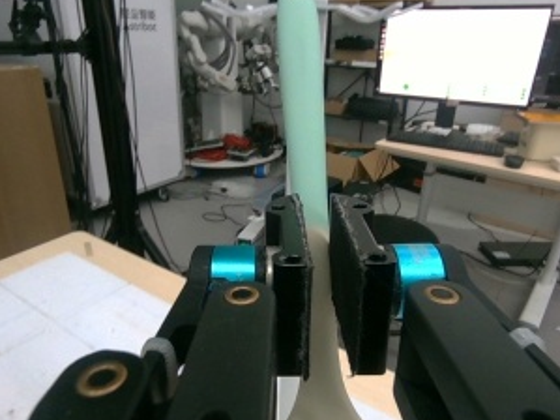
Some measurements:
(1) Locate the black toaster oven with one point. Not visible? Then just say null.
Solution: null
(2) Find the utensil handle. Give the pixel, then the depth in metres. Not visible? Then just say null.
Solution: (306, 132), 0.10 m
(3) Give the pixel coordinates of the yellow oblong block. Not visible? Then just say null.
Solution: null
